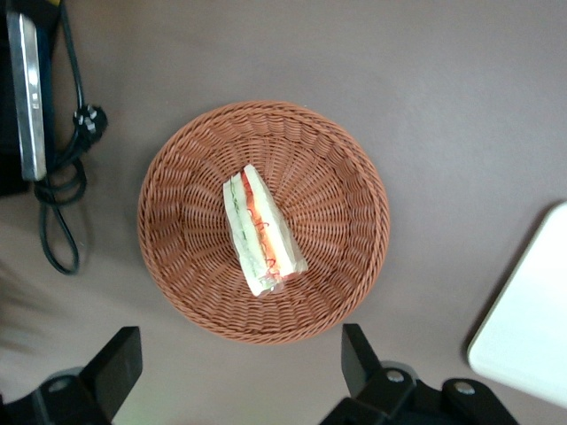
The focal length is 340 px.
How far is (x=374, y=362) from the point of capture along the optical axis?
0.382ft

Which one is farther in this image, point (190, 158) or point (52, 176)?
point (52, 176)

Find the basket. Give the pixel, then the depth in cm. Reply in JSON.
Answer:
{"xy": [345, 186], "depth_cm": 42.4}

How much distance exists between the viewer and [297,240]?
437mm

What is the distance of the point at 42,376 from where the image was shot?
51.5 centimetres

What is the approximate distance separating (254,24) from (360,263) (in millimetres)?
308

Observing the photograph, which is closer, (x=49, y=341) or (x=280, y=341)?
(x=280, y=341)

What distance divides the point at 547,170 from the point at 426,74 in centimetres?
19.5

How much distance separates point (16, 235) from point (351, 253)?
45.1 cm

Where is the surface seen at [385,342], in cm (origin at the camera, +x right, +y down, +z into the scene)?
(14.2, 17.8, 48.6)

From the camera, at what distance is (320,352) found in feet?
1.615

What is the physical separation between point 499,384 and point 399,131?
0.394 metres

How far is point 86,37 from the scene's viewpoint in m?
0.405

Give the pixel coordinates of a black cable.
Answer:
(66, 190)

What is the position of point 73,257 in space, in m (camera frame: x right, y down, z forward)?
(-0.286, 0.054, 0.461)

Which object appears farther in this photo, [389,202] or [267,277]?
[389,202]

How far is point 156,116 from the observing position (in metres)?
0.423

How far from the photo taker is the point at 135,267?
0.470m

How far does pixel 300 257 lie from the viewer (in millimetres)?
401
